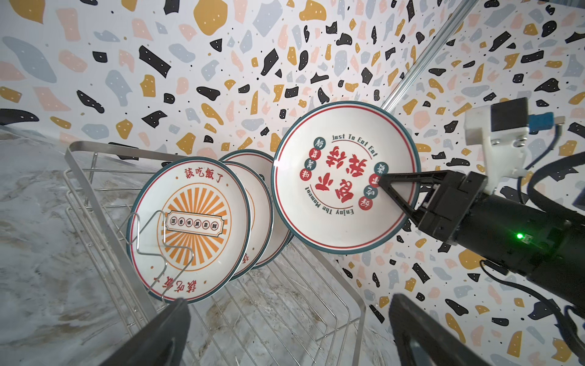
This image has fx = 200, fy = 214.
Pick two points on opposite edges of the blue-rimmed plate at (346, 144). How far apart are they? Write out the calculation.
Physical size ≈ 20.1 cm
Edges: (322, 250), (364, 103)
Apparent size = √((364 - 322)² + (250 - 103)²) = 153 px
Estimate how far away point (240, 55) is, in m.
0.462
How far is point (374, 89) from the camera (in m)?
0.728
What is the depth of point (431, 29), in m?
0.696
